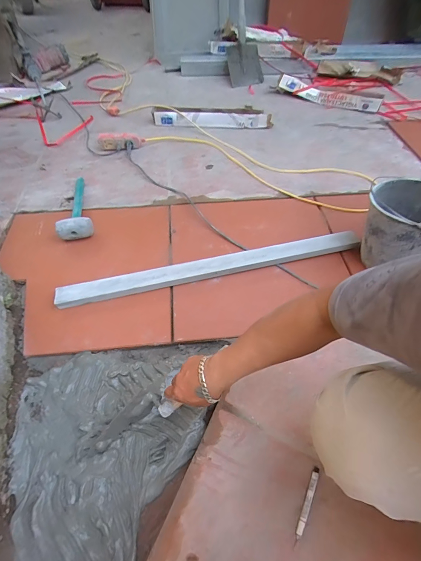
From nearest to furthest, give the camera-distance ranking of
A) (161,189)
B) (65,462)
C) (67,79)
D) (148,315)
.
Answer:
(65,462), (148,315), (161,189), (67,79)

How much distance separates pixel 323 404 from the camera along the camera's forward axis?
325 millimetres

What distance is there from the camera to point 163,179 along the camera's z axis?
41.21 inches

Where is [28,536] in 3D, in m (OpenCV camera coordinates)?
(-0.310, 0.435, 0.483)

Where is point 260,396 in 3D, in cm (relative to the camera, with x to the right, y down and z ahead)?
(10.7, 25.0, 60.9)

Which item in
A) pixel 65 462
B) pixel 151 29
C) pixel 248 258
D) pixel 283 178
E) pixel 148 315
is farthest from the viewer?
pixel 151 29

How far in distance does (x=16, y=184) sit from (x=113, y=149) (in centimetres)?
37.8

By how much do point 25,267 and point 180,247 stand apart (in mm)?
441

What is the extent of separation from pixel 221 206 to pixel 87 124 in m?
0.874

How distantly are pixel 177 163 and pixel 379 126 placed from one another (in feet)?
3.923

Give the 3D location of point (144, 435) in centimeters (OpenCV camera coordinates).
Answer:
(-13.3, 31.4, 57.6)

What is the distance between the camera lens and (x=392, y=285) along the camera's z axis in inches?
11.12

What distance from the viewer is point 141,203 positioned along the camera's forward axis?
0.979m

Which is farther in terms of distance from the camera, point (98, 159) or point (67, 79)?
point (67, 79)

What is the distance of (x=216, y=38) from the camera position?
1.637 meters

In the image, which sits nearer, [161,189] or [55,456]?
[55,456]

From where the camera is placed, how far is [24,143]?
3.973ft

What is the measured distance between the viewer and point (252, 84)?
1626mm

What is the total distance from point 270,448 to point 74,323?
1.710 feet

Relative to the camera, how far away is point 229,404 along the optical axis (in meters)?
0.597

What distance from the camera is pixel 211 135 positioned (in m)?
1.270

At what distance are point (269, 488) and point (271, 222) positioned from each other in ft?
2.477

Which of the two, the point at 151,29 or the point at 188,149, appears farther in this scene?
the point at 151,29
